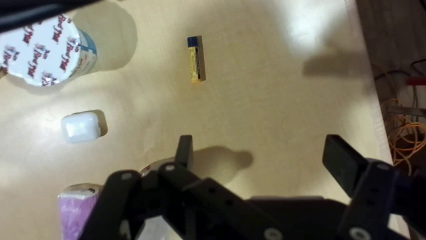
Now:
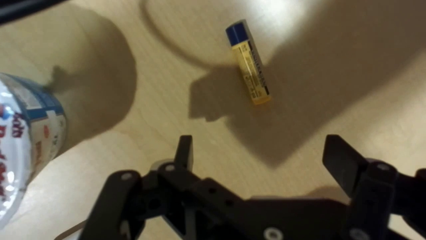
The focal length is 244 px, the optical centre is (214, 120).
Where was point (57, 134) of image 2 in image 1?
[90, 61]
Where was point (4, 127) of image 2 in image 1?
[73, 46]
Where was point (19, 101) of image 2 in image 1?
[80, 40]
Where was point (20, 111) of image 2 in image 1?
[80, 43]
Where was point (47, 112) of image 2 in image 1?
[89, 49]
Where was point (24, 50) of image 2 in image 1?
[88, 19]
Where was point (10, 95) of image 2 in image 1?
[78, 36]
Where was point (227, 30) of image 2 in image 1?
[187, 38]
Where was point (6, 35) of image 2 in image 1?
[83, 10]
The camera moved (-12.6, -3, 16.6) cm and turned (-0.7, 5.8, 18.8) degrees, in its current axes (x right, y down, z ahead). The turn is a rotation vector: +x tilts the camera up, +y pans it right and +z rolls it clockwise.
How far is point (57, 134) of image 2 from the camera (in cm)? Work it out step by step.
Match in image 1: (90, 61)
Lens distortion: small
With the camera's turn undone = (90, 61) rotated by (0.7, -5.8, -18.8) degrees = (43, 104)
Shift in y = 104 - 134 = -30 px
Pixels from centre = 104 - 120 = -16 px
Depth = (focal length * move down - pixels from centre * move ahead) / shift = (244 * (-3) - (-16) * 16.6) / (-30) = (-732 - (-265.6)) / (-30) = -466.4 / (-30) = 15.5 cm
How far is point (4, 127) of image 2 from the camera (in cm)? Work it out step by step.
Match in image 1: (73, 46)
Lens distortion: small
With the camera's turn undone = (73, 46) rotated by (0.7, -5.8, -18.8) degrees = (19, 95)
Shift in y = 95 - 127 = -32 px
Pixels from centre = 95 - 120 = -25 px
Depth = (focal length * move down - pixels from centre * move ahead) / shift = (244 * (-3) - (-25) * 16.6) / (-32) = (-732 - (-415)) / (-32) = -317 / (-32) = 9.9 cm
